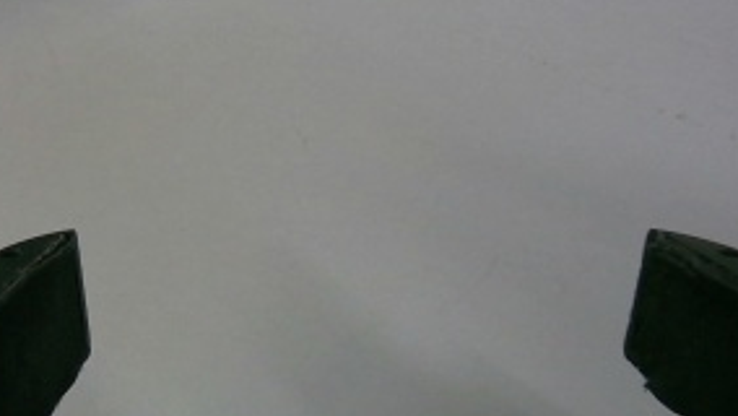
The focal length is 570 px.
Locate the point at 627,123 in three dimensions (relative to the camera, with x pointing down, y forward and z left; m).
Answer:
(-0.026, 0.186, -0.080)

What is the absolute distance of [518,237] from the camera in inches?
6.36

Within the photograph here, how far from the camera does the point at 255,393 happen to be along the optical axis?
0.138 metres

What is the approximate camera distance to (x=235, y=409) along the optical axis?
0.136 m

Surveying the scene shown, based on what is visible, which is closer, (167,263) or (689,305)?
(689,305)

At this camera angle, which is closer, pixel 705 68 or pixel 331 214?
pixel 331 214

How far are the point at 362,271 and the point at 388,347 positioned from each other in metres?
0.024

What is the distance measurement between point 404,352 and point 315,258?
1.50 inches

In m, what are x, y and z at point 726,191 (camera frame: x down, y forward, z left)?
(-0.005, 0.166, -0.097)

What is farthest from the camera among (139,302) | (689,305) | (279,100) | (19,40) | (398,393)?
(19,40)

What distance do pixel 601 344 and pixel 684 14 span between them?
14.2 cm

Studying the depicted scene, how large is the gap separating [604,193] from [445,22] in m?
0.101

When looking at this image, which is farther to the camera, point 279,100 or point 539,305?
point 279,100

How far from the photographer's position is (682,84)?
19.4 cm

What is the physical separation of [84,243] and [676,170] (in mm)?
181

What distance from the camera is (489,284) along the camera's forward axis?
15.3 cm

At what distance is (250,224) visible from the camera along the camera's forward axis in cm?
17.3

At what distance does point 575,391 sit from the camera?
0.133 m

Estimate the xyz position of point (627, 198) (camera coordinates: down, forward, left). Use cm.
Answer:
(-0.3, 16.7, -7.2)

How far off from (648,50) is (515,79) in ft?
0.152

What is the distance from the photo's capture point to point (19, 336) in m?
0.067

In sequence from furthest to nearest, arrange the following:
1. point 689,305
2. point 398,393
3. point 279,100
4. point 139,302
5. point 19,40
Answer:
point 19,40 → point 279,100 → point 139,302 → point 398,393 → point 689,305

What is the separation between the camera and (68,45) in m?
0.255
